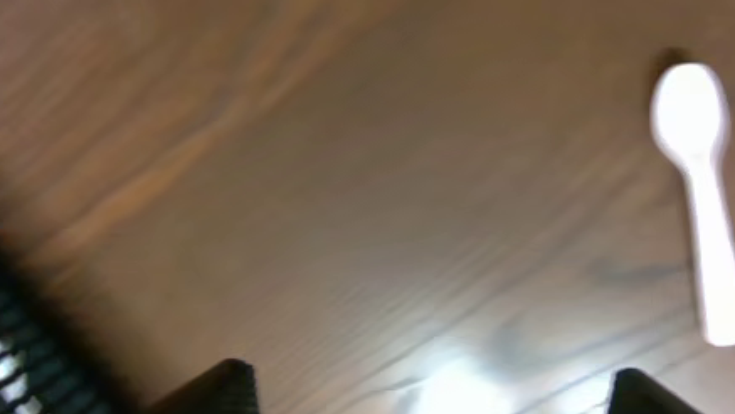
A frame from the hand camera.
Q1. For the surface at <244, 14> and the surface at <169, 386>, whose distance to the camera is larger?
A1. The surface at <169, 386>.

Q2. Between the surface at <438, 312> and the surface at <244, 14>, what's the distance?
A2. 19.9 centimeters.

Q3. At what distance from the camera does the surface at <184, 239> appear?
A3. 33.4 centimeters.

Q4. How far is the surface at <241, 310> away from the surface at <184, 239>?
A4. 5.3 centimeters.

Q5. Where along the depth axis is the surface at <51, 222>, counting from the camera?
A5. 34.5 centimeters.

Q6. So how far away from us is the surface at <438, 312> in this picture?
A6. 31.9 centimeters.

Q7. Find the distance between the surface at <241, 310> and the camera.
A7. 33.7 centimeters.

